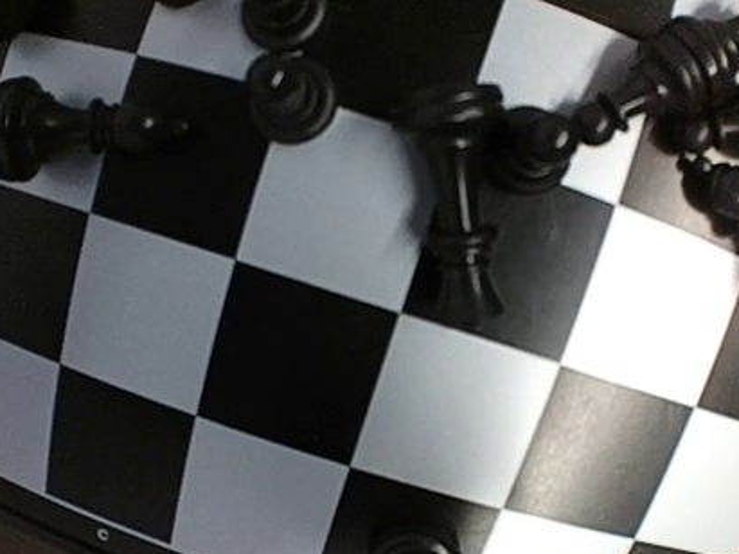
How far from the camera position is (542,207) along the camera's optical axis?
10.5 centimetres

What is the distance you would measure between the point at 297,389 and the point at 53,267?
56 millimetres

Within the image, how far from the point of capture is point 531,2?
0.101 meters

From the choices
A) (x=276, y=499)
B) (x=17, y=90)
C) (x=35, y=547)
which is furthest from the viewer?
(x=35, y=547)

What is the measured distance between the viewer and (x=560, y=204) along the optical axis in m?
0.105

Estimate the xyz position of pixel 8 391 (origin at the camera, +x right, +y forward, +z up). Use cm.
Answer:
(-7.9, 11.5, -2.3)

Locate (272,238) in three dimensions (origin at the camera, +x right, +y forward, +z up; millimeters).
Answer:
(-17, 108, 7)

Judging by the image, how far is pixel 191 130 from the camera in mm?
107

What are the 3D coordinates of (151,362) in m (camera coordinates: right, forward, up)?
(-0.042, 0.112, -0.016)

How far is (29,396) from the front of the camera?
0.377 feet

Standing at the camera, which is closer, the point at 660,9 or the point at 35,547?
the point at 660,9

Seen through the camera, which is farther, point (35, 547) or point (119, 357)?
point (35, 547)

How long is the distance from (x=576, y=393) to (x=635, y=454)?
1.9 centimetres

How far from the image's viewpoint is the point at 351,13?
103 mm

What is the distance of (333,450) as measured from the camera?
0.368 ft

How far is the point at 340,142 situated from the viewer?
0.106 meters

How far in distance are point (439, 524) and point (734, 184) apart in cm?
8.7

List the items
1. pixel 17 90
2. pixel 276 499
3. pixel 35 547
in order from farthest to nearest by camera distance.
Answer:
pixel 35 547 → pixel 276 499 → pixel 17 90

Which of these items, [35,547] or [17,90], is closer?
[17,90]

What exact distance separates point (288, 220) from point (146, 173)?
29 millimetres

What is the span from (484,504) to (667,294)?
5.5 centimetres

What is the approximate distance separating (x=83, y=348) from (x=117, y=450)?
0.87 inches

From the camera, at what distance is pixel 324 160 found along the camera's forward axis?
0.106 metres
